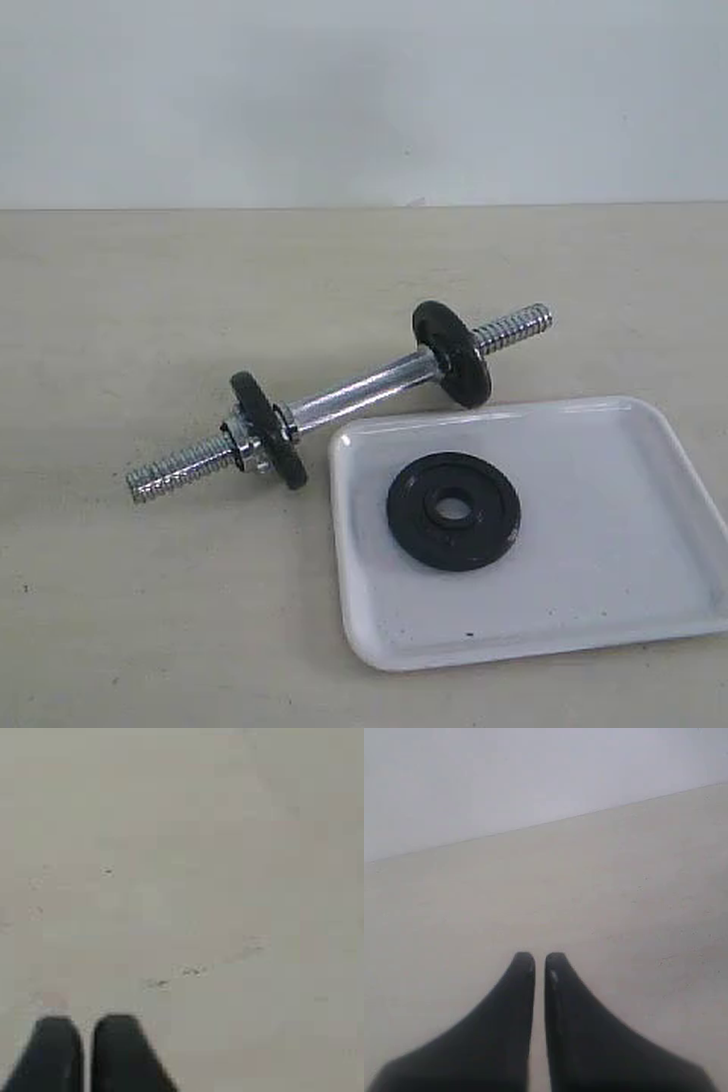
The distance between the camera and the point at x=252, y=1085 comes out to 314 millimetres.
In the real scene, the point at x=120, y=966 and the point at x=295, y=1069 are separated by 82 millimetres, point to point.
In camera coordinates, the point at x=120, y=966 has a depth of 358 millimetres.
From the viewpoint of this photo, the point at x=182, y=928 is 372 millimetres away.
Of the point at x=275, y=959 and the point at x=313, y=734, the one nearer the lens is the point at x=275, y=959.
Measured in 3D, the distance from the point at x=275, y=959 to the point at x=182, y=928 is 41 millimetres.
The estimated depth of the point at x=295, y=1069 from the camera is 319 millimetres.
